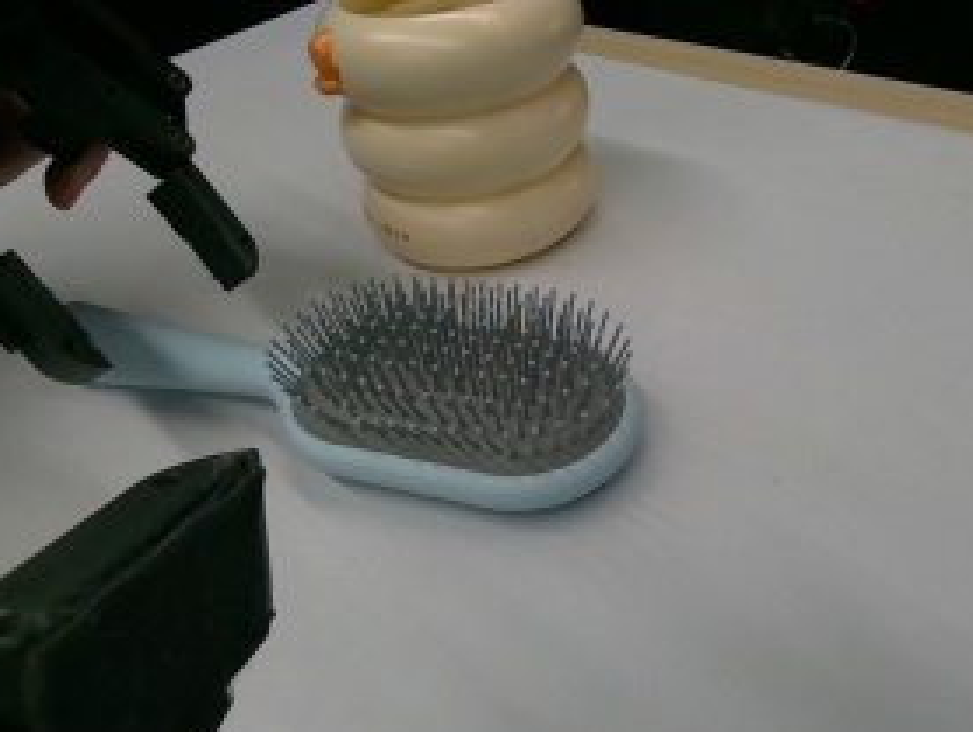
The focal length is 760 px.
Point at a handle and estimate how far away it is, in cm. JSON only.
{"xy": [169, 355], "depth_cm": 26.6}
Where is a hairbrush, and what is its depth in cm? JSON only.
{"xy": [446, 387], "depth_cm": 22.9}
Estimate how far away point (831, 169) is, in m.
0.352
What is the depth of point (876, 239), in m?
0.308
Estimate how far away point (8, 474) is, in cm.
26.4
